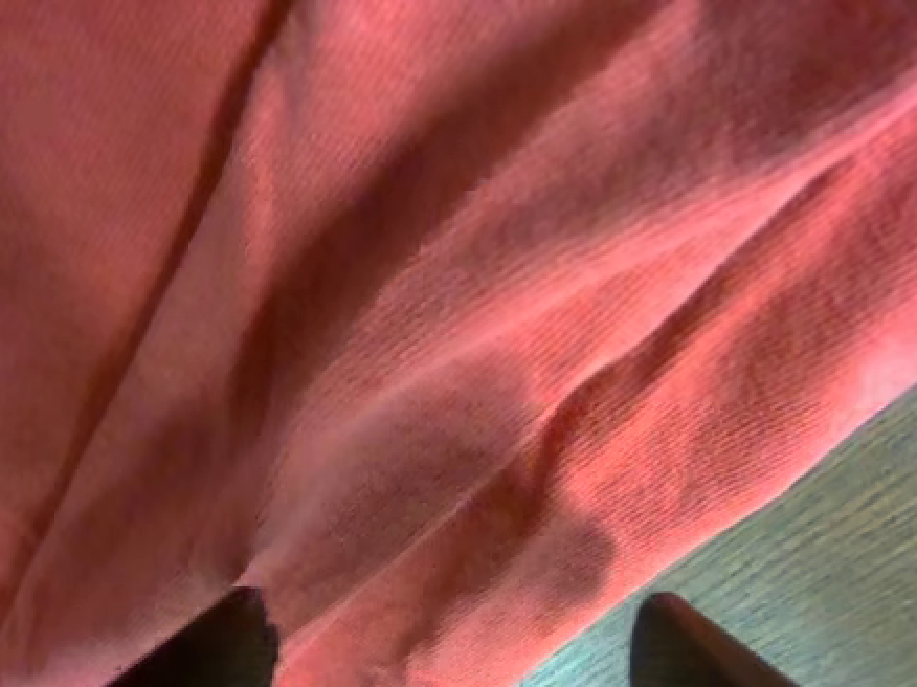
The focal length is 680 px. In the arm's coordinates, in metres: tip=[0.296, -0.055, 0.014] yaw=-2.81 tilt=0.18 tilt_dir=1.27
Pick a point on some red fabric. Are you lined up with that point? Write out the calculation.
Red fabric: pixel (361, 304)
Where the gripper would land: (460, 540)
Gap right in the image: about -0.009 m
Gap up in the image: about 0.048 m
Image right, in the arm's axes = (cos(yaw), sin(yaw)) = (cos(-2.81), sin(-2.81)) = (-0.946, -0.326)
Image up, in the arm's axes = (-sin(yaw), cos(yaw)) = (0.326, -0.946)
Move = gap right * image right + gap up * image up = -0.009 * (-0.946, -0.326) + 0.048 * (0.326, -0.946) = (0.024, -0.042) m
New position = tip + move = (0.296, -0.055) + (0.024, -0.042) = (0.320, -0.097) m
Distance to move = sqrt(0.024^2 + (-0.042)^2) = 0.048 m
Lined up (within 0.02 m)? 0.048 >= 0.02, so no
